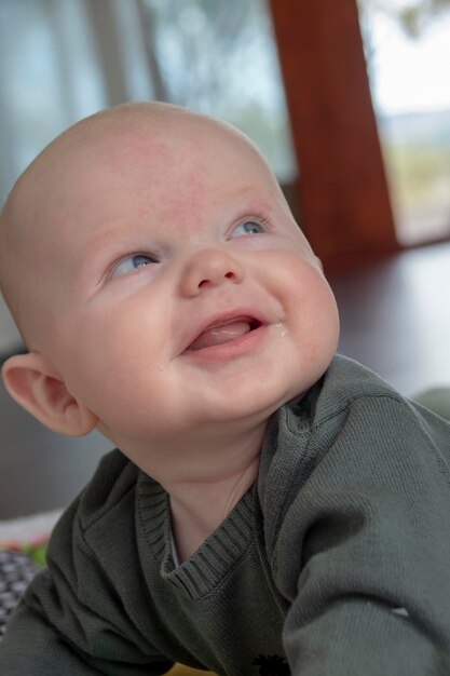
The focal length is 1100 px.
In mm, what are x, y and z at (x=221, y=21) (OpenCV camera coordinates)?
(-14, -1363, 4742)

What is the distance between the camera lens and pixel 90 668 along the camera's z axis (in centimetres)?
94

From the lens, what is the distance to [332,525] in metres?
0.65

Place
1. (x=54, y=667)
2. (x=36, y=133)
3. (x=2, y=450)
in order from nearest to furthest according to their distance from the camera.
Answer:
(x=54, y=667) < (x=2, y=450) < (x=36, y=133)

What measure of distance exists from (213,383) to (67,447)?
1489 mm

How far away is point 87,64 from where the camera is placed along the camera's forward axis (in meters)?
4.46

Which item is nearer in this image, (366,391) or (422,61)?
(366,391)

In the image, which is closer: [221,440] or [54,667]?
[221,440]

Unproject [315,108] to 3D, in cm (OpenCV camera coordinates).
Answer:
(38, -97, 465)

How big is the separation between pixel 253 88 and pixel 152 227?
4167mm

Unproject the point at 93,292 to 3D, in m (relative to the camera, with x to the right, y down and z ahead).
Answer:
(-0.09, -0.03, 0.75)

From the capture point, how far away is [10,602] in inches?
46.4

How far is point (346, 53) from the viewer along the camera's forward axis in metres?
4.55

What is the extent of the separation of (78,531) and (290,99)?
391cm

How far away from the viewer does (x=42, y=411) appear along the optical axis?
86cm

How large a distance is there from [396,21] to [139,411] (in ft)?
13.9

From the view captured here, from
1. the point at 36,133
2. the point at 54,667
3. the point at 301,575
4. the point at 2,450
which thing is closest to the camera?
the point at 301,575

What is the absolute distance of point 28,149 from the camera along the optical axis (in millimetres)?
4148

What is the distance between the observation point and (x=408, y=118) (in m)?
4.70

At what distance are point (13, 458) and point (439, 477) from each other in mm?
1596

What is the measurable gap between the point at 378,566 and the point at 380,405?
0.44 feet

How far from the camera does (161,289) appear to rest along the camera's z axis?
0.70 meters

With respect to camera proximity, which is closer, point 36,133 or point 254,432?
point 254,432
